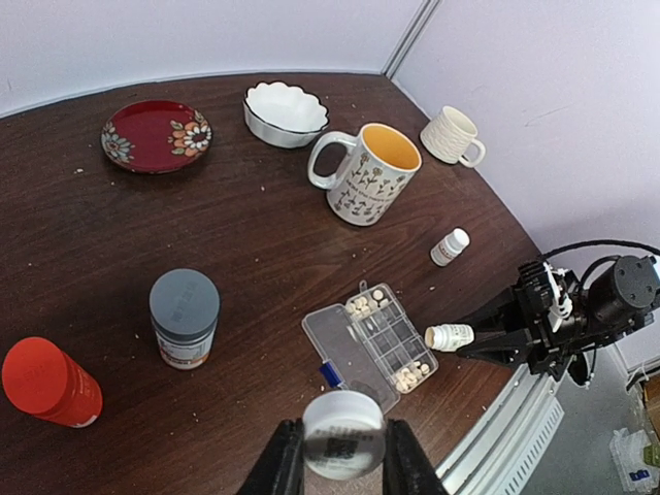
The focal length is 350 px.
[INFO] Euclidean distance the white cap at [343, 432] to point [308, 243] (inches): 14.3
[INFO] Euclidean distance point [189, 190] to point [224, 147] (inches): 3.9
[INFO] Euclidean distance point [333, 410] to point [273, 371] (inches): 10.5
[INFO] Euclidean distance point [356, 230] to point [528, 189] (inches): 19.4
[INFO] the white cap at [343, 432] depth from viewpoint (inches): 3.2
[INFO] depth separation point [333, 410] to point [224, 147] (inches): 15.0
